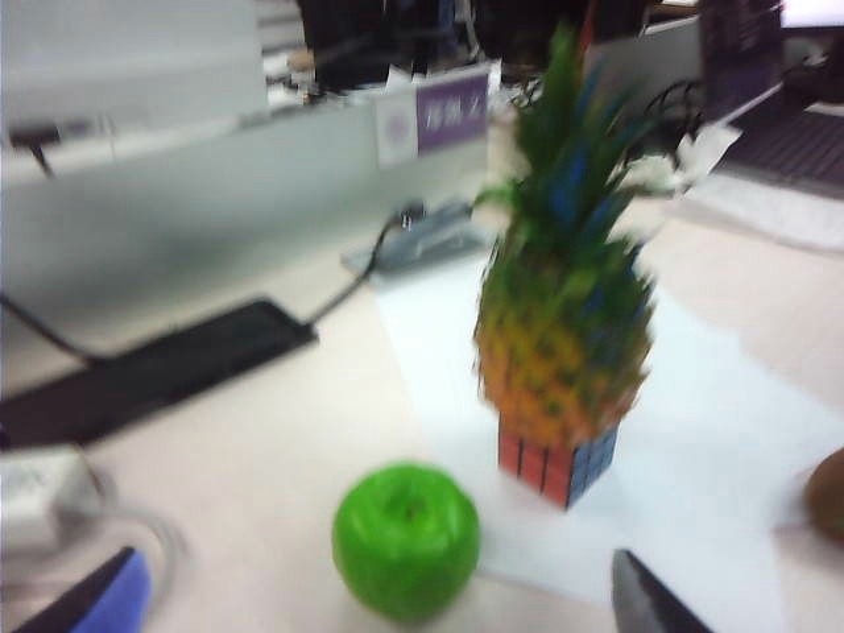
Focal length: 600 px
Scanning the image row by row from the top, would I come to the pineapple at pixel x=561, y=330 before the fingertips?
Yes.
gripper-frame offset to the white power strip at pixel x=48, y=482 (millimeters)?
It's 225 mm left, 183 mm down and 202 mm forward in the gripper's frame.
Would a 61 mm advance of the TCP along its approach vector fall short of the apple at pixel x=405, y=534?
yes
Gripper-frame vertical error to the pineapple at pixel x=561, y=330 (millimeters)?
For the arm to point straight at the pineapple at pixel x=561, y=330, its up/down shift in gripper coordinates is 71 mm down.
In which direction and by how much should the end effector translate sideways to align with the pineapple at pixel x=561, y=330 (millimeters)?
Something like 71 mm right.
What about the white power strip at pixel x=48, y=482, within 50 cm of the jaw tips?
yes
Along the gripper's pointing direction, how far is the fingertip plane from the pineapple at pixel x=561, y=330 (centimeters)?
I'd say 19.5 cm.
